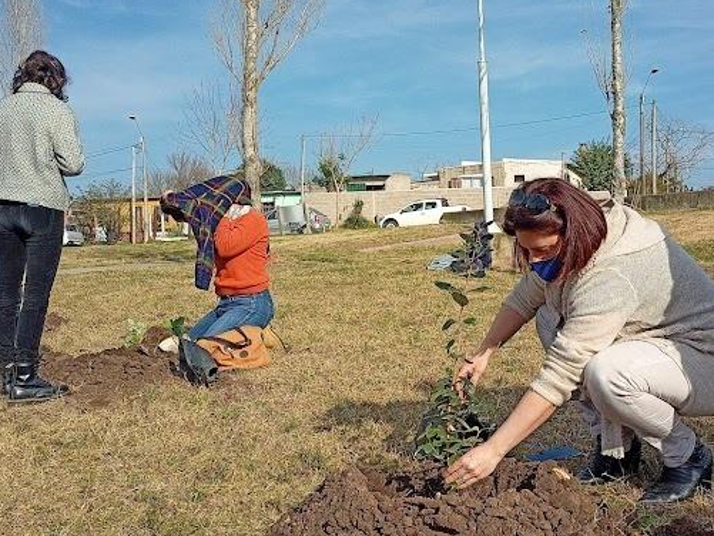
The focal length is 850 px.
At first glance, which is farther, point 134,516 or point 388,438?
point 388,438

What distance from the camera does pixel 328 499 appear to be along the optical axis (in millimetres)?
2873

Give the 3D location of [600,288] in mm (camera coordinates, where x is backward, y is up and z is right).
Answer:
(-2709, -68, 791)

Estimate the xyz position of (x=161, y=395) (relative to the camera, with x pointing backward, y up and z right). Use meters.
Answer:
(-4.87, -0.70, -1.07)

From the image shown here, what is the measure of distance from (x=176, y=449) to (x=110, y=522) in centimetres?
82

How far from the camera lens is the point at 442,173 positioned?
7292 cm

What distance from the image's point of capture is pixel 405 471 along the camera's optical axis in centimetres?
315

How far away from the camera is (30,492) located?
344cm

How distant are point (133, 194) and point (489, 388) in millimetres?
40772

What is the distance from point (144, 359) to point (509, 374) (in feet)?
7.51

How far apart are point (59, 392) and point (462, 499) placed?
3.02 meters

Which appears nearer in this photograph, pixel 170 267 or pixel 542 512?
pixel 542 512

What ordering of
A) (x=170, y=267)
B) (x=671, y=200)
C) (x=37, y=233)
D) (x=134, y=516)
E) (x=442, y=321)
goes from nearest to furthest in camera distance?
(x=134, y=516)
(x=37, y=233)
(x=442, y=321)
(x=170, y=267)
(x=671, y=200)

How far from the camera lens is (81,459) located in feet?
12.6

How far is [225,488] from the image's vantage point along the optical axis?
11.0 feet

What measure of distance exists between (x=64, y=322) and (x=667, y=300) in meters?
6.86

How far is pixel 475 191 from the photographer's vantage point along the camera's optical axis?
5210cm

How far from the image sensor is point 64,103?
4.87m

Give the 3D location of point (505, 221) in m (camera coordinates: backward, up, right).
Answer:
(-2.69, 0.15, 0.48)

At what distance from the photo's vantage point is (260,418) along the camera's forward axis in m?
4.37

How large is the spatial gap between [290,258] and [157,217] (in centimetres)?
3561

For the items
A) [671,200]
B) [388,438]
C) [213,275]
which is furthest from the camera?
[671,200]
